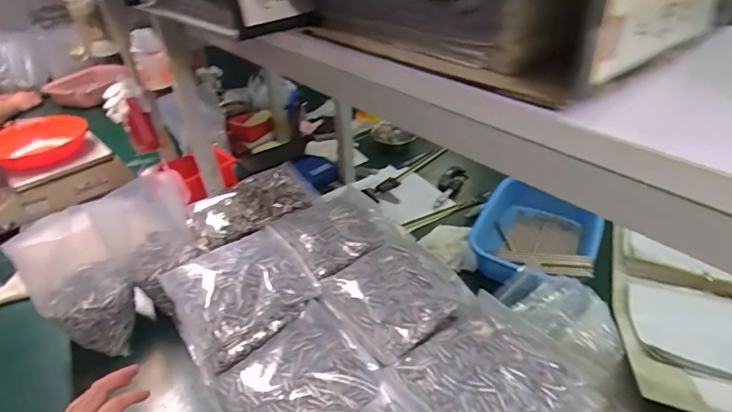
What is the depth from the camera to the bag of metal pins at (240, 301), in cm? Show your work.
Edge pixels: (180, 334), (310, 269)
Physical size parallel to the image plane ≈ 22.2 cm
Apparent size = √((310 - 180)² + (334 - 269)²) = 145 px
Focal length ≈ 420 px
Distance = focal length × physical size / apparent size = 420 × 22.2 / 145 = 64.3 cm
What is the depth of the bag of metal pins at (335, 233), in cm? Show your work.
Edge pixels: (269, 224), (401, 236)
Physical size parallel to the image plane ≈ 23.0 cm
Apparent size = √((401 - 269)² + (236 - 224)²) = 133 px
Distance = focal length × physical size / apparent size = 420 × 23.0 / 133 = 72.6 cm
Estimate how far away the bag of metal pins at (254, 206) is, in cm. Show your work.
Edge pixels: (194, 234), (307, 180)
Physical size parallel to the image plane ≈ 23.2 cm
Apparent size = √((307 - 194)² + (234 - 180)²) = 125 px
Distance = focal length × physical size / apparent size = 420 × 23.2 / 125 = 78.0 cm
